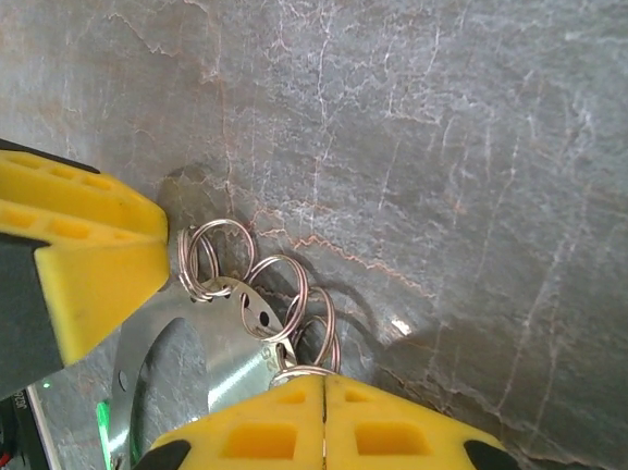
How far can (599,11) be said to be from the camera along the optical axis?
6.3cm

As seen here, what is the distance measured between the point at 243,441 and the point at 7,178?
12.7cm

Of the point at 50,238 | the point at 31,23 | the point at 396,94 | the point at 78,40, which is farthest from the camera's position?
the point at 31,23

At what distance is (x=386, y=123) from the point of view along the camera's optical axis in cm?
9.1

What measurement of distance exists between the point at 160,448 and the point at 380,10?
0.303 feet

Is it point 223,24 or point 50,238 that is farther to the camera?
point 223,24

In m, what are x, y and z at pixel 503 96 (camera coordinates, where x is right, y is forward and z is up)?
(0.033, 0.073, 0.024)

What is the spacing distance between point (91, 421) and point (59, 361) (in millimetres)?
155

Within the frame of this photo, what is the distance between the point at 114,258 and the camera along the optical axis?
0.120 meters

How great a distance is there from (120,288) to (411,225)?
0.281 ft

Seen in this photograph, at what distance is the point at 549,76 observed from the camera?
6.8cm

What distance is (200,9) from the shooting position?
14.0 cm

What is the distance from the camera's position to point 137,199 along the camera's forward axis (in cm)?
15.8

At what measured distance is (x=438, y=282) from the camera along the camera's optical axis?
8.4 centimetres

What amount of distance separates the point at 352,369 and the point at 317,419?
32mm

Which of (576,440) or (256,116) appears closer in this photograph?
(576,440)

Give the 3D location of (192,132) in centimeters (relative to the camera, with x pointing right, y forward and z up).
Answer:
(-4.2, 14.8, 3.6)

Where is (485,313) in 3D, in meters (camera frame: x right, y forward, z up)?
(0.032, 0.078, -0.015)

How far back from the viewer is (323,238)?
10.6cm

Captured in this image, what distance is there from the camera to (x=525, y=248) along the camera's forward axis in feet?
0.237

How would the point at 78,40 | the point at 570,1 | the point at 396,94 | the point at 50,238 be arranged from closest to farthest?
the point at 570,1
the point at 396,94
the point at 50,238
the point at 78,40

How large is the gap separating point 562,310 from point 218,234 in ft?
0.335

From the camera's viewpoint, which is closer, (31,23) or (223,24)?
(223,24)
